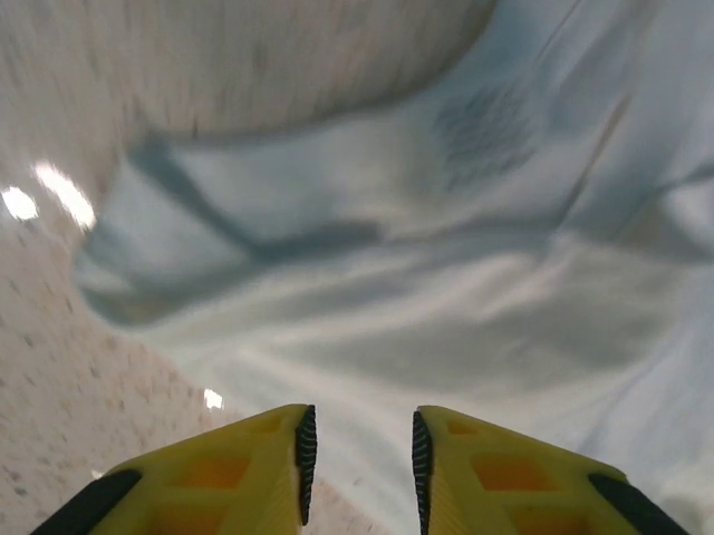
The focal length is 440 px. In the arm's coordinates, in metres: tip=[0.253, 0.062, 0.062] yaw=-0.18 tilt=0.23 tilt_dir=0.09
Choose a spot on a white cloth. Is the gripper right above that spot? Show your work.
White cloth: at (486, 247)
Going straight down, the gripper lands at: (328, 313)
Gap right in the image: about 0.050 m
Gap up in the image: about 0.019 m
Image right, in the arm's axes = (cos(yaw), sin(yaw)) = (cos(-0.18), sin(-0.18)) = (0.984, -0.179)
Image up, in the arm's axes = (-sin(yaw), cos(yaw)) = (0.179, 0.984)
Move = gap right * image right + gap up * image up = 0.050 * (0.984, -0.179) + 0.019 * (0.179, 0.984) = (0.053, 0.010) m
New position = tip + move = (0.253, 0.062) + (0.053, 0.010) = (0.306, 0.072) m
Length of the move = sqrt(0.053^2 + 0.010^2) = 0.054 m
Lined up (within 0.02 m)? 0.054 >= 0.02, so no
